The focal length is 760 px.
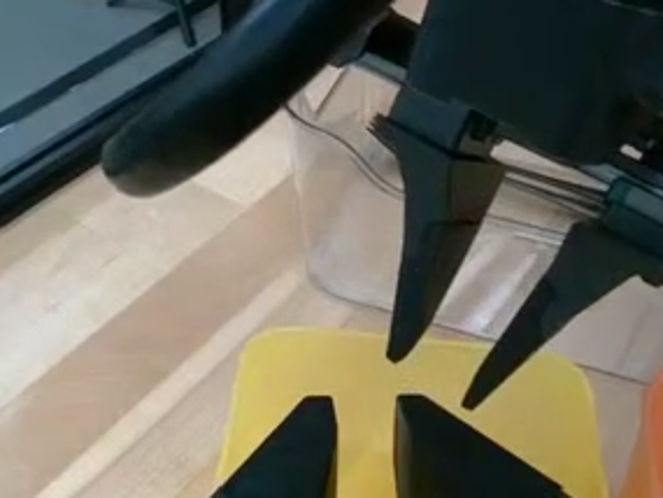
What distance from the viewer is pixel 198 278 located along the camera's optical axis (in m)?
0.396

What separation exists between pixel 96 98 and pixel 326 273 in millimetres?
1806

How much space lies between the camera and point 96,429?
327 mm

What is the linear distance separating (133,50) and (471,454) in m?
2.304

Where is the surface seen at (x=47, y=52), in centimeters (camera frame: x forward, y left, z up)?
(220.3, 83.6, 57.6)

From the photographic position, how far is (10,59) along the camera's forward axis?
7.128 ft

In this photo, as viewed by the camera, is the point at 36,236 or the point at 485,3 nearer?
the point at 485,3

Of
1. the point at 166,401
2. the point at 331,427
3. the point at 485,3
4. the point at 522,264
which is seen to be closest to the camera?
the point at 331,427

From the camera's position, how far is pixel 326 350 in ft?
0.942

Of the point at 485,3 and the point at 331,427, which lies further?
the point at 485,3

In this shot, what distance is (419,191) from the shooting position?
0.228 meters

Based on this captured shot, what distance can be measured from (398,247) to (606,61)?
0.858 feet

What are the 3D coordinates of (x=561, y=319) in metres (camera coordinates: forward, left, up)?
(0.222, -0.067, -0.021)

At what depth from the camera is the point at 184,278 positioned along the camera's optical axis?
39.5 cm

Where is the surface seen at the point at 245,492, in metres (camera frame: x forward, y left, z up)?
(0.072, 0.009, -0.024)

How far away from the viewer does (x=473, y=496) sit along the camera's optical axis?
73mm

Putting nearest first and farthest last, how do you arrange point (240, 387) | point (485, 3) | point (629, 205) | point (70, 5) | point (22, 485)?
point (485, 3), point (629, 205), point (240, 387), point (22, 485), point (70, 5)

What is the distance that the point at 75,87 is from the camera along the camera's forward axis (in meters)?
2.076

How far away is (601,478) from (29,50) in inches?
89.88

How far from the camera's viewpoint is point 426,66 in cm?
18.0

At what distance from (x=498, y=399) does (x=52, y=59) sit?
2.168m

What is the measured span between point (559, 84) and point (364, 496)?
0.202 m

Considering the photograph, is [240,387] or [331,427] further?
[240,387]
